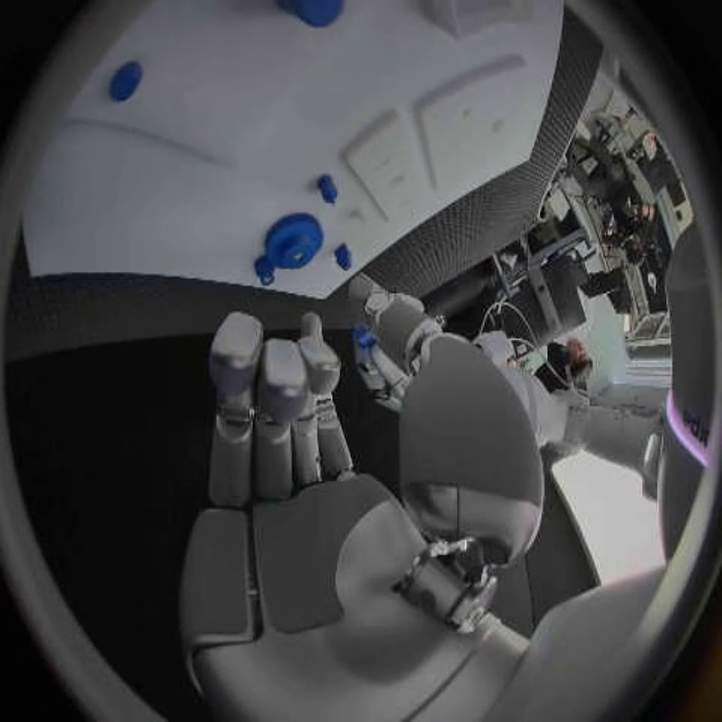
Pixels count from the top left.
### Which is further into the scene, point (193, 217) or point (393, 254)? Answer in JSON.
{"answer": "point (393, 254)"}

### So is point (331, 283) further from the camera than 0.58 m, would you say? Answer in JSON.
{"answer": false}

### How far into the scene is point (194, 233), counting from the camera, in m? No need to be exact. Answer in JSON.
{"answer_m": 0.12}

